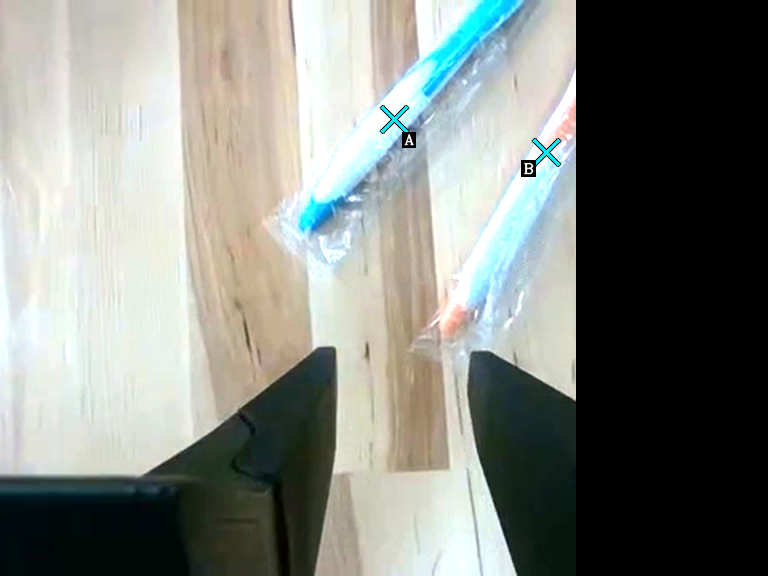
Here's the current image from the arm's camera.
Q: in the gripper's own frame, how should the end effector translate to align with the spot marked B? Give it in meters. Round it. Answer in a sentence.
To point right at the spot marked B, I need to shift 0.05 m right and 0.04 m up.
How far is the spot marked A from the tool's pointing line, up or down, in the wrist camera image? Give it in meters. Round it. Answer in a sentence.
According to the wrist camera, the spot marked A sits relative to the claw's center line at 0.05 m up.
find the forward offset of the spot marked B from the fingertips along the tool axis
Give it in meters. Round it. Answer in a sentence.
Along where the gripper points, the separation between its tips and the spot marked B is 0.08 m.
